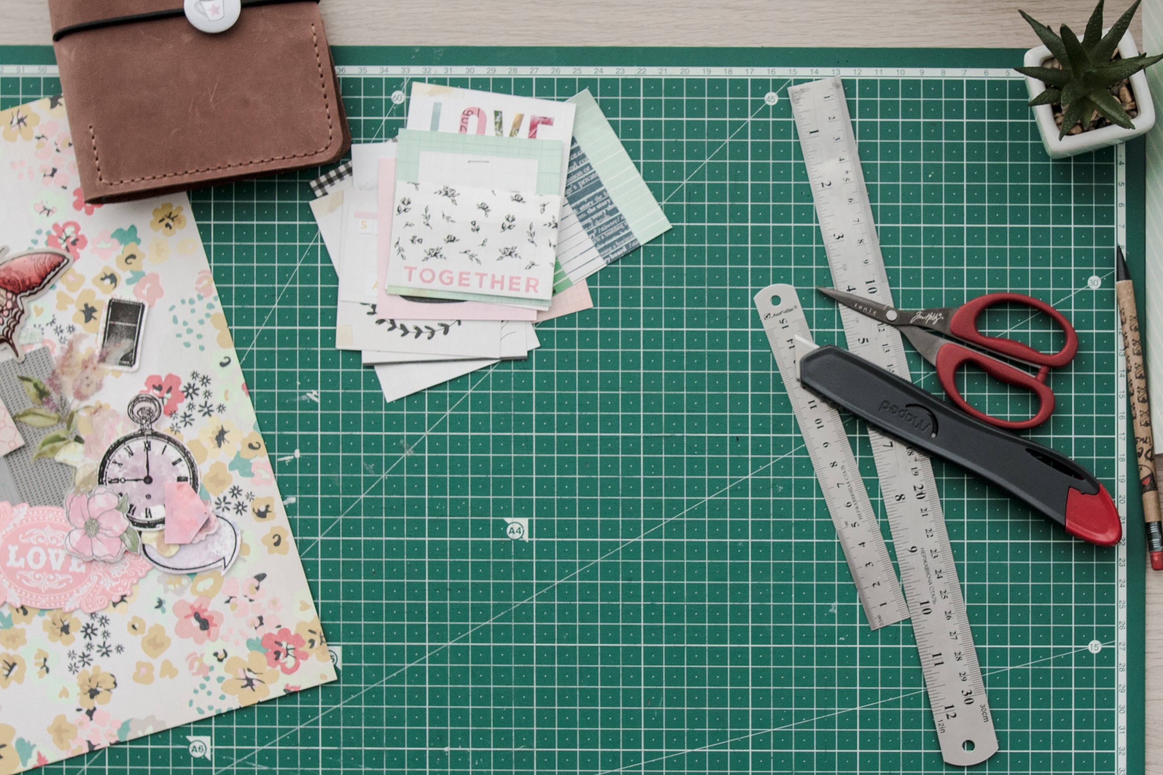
| object width the scissors with red handles @ (976, 347) | 5.6 cm |
| greater longest dimension the scissors with red handles @ (976, 347) vs the black craft knife | The black craft knife |
| the brown leather notebook distance to camera | 71.2 cm |
| the scissors with red handles @ (976, 347) distance to camera | 73.4 cm |
